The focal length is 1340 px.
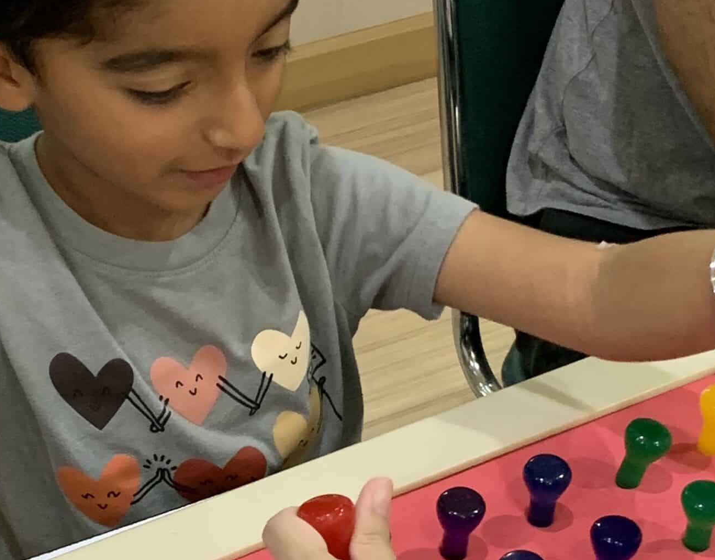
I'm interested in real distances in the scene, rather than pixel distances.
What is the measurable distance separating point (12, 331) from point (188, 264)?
0.13 metres

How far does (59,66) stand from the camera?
80 cm

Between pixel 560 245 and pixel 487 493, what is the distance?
9.1 inches

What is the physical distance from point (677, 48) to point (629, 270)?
25cm

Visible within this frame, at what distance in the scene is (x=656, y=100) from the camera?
3.96 feet

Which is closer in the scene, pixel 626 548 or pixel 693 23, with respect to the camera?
pixel 626 548

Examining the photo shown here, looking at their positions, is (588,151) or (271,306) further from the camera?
(588,151)

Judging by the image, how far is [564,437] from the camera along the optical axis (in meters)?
0.86

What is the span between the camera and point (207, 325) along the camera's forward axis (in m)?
0.94

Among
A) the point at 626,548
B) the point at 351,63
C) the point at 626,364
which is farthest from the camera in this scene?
the point at 351,63

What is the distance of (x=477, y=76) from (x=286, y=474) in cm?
55

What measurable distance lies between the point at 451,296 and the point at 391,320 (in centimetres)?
131

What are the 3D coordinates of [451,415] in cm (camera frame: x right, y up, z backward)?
(6, -9, -87)

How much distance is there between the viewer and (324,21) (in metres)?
2.82

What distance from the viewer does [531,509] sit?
795mm

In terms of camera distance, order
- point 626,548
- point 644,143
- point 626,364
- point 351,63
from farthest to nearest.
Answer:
point 351,63 > point 644,143 > point 626,364 > point 626,548

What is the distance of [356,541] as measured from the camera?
2.13 ft

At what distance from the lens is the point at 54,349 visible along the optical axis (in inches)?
35.7

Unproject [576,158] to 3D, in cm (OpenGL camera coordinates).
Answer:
(20, 11, -125)

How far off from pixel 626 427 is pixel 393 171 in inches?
11.0

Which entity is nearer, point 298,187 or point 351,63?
point 298,187

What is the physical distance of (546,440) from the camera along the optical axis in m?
0.85

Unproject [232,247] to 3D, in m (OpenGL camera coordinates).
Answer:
(-0.09, 0.02, -0.96)
